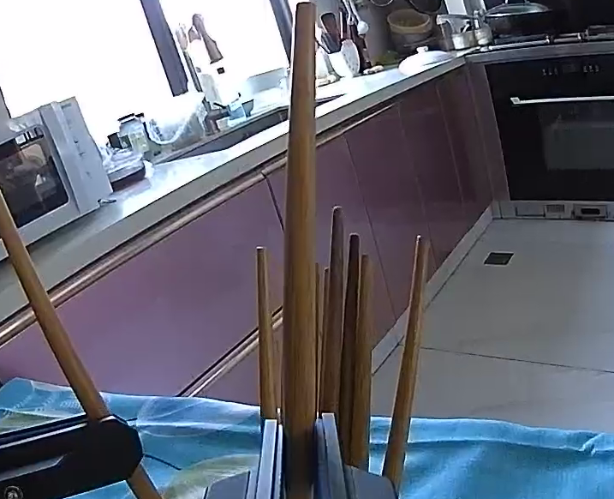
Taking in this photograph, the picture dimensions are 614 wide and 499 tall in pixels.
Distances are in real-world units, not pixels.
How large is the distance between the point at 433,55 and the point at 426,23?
62.5cm

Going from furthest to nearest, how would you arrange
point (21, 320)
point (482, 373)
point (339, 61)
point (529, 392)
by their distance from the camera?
point (339, 61) > point (482, 373) > point (529, 392) > point (21, 320)

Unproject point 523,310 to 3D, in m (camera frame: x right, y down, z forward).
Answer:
(0.741, 0.196, 1.683)

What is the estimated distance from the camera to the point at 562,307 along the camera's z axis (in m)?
1.633

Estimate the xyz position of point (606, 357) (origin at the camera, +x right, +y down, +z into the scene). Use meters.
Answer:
(0.884, 0.296, 1.344)

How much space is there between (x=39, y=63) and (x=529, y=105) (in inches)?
73.52

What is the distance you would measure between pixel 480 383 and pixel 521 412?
0.575 ft

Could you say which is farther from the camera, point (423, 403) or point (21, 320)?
point (423, 403)

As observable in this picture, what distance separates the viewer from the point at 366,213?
1.543 metres

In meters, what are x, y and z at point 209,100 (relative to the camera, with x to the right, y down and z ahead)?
(-0.317, -0.495, 1.672)

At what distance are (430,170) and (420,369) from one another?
738 mm

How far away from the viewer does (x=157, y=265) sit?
3.157ft

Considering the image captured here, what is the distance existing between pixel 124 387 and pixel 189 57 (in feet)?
3.522

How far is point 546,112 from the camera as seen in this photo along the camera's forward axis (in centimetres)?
202.0

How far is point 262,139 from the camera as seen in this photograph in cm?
126.1

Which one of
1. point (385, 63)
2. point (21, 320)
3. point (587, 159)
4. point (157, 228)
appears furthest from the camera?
point (385, 63)

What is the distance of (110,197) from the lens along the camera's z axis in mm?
1161

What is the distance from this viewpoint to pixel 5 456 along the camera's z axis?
0.373 feet

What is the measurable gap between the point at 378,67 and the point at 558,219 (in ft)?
3.470

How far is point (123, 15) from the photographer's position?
1.650 m

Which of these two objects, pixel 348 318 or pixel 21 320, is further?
pixel 21 320

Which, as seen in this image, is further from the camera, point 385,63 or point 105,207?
point 385,63

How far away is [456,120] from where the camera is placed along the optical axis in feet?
6.824
